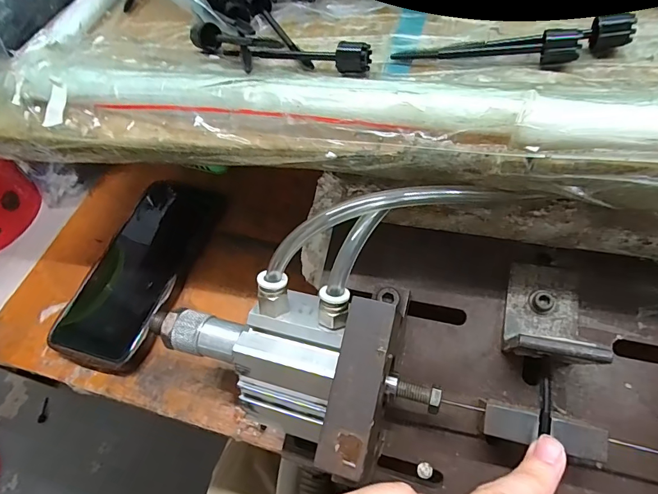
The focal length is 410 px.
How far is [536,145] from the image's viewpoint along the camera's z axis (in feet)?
0.55

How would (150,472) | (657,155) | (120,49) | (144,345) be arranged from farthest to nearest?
(150,472)
(144,345)
(120,49)
(657,155)

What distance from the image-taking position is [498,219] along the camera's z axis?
0.26 m

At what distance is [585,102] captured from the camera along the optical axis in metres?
0.16

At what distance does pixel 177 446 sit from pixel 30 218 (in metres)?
0.80

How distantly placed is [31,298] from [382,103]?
33.8 centimetres

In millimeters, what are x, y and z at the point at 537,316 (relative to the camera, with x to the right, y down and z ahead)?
(111, 37, 219)

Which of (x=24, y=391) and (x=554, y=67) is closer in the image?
(x=554, y=67)

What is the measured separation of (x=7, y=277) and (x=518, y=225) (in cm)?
42.1

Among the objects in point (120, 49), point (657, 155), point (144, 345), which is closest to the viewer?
point (657, 155)

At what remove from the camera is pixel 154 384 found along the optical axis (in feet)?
0.95

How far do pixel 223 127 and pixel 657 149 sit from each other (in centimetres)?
18.7

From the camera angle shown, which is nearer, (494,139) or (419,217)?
(494,139)

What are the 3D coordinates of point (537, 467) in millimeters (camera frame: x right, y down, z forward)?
(85, 90, 168)

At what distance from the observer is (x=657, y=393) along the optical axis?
0.20 metres

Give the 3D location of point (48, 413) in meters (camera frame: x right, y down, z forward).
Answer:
(-0.713, 0.423, 1.045)

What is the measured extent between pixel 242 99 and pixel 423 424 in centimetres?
19.4

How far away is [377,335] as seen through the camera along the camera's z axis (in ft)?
0.56

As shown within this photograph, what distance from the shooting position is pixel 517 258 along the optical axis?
0.23m

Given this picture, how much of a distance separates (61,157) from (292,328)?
0.18 m

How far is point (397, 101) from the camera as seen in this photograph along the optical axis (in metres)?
0.18

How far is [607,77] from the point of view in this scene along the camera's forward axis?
0.632ft
